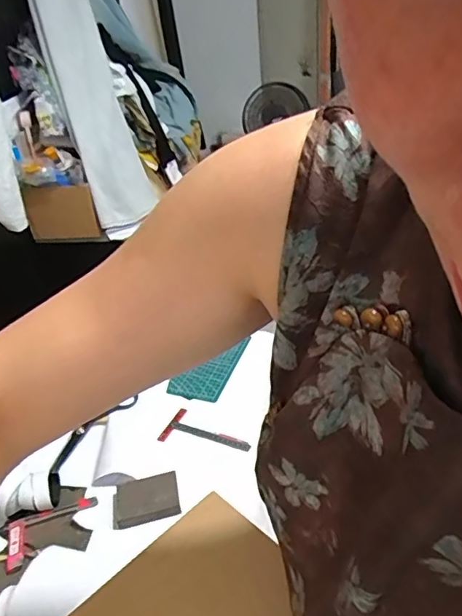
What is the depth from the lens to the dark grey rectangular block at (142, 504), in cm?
81.4
